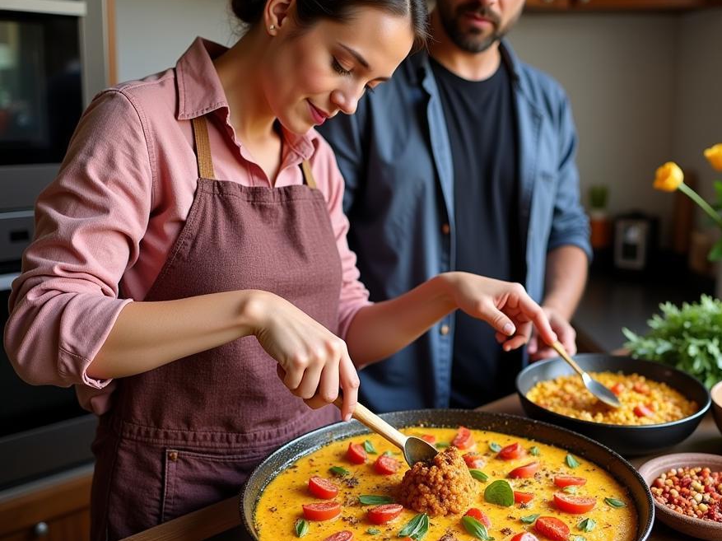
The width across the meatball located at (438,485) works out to 7.8 centimeters.
